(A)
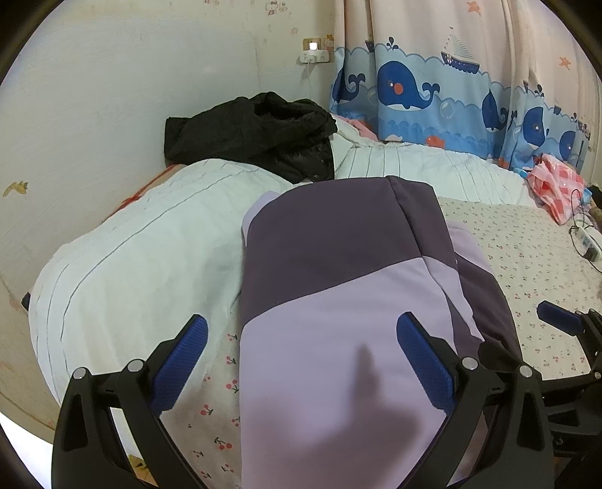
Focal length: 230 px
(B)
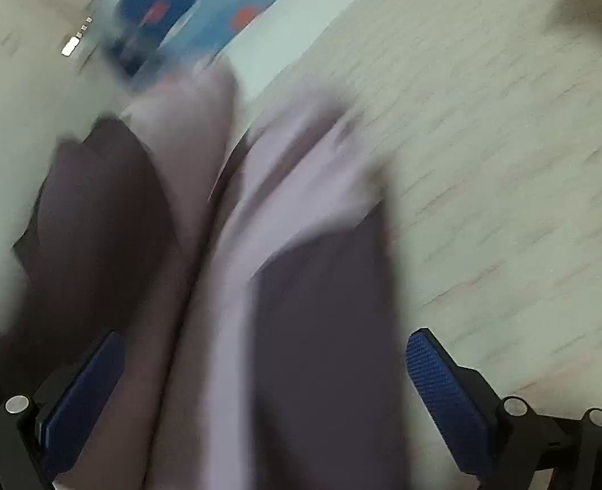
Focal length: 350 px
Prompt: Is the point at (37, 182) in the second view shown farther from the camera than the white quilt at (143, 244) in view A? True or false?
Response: True

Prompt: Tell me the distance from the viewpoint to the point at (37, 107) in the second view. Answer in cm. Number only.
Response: 112.2

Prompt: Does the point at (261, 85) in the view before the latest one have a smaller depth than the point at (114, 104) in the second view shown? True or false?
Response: True

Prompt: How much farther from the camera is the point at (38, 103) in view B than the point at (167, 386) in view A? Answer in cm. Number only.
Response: 104.5

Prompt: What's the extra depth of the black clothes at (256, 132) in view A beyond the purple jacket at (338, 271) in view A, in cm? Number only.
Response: 32.7

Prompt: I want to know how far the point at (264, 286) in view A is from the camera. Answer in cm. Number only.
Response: 21.3

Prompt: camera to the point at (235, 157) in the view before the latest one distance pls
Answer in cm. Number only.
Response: 54.5

